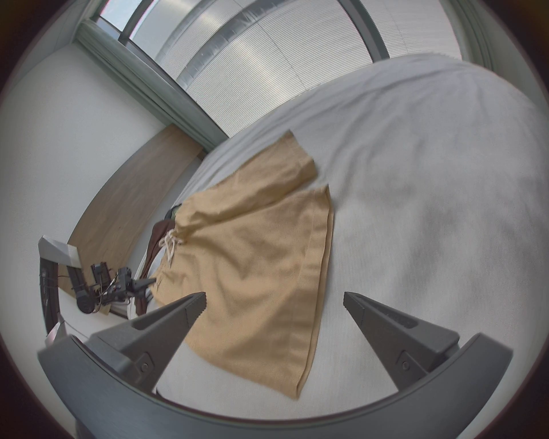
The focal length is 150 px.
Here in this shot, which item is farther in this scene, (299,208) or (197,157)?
(197,157)

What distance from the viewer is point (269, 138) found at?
0.47 m

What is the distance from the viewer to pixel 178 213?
40.6 centimetres

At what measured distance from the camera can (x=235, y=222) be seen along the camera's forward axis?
0.25 metres

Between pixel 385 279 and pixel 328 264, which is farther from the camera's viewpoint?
pixel 328 264

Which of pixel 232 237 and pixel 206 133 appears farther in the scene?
pixel 206 133

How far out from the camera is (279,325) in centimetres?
12.9

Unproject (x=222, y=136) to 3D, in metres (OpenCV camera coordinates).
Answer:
(-0.468, -0.755, 1.196)

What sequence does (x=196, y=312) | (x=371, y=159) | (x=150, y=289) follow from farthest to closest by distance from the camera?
1. (x=150, y=289)
2. (x=371, y=159)
3. (x=196, y=312)

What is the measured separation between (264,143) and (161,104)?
1.23 m

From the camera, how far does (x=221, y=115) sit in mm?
1088

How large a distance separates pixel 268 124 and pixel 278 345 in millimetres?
773

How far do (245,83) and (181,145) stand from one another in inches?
29.41

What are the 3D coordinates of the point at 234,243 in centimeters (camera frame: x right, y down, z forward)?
(-6.2, 3.7, 22.8)

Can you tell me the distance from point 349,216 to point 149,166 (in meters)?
1.29

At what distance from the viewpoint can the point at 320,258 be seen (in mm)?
139

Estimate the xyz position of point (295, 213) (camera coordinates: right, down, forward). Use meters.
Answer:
(0.029, -0.008, 0.200)

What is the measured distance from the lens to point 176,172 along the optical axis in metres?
1.03

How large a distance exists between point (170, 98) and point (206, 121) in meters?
0.37

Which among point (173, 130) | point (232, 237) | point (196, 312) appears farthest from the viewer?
point (173, 130)

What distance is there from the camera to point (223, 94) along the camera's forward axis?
3.081 feet

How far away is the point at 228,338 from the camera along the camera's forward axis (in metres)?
0.16

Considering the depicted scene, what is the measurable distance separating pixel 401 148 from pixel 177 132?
1.56 m
